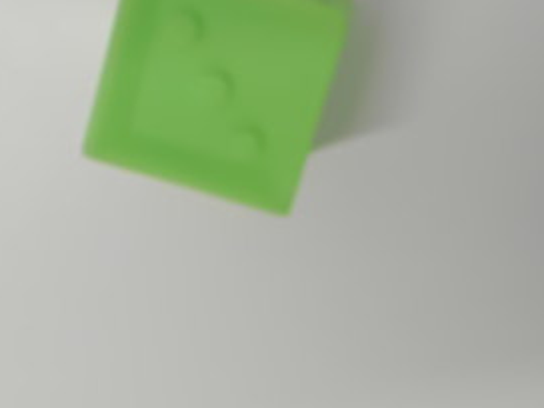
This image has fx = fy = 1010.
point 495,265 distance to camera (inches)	12.5
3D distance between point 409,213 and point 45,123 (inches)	4.5
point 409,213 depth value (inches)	12.3
